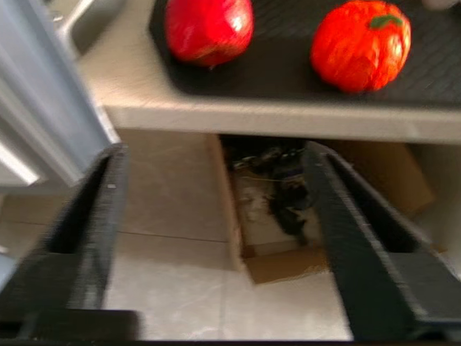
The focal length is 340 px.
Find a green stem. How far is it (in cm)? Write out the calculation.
Position in the image: (379, 21)
Edge pixels: (369, 24), (400, 18)
Size in the image = √((400 - 369)² + (24 - 18)²) = 32 px
Actual size ≈ 2.5 cm
Depth = focal length · actual size / size in the image = 340 · 2.5 / 32 = 26.6 cm
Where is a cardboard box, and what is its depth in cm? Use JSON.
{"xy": [279, 267], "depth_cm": 82.6}
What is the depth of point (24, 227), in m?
1.218
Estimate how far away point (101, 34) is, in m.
0.372
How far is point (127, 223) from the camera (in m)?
1.189
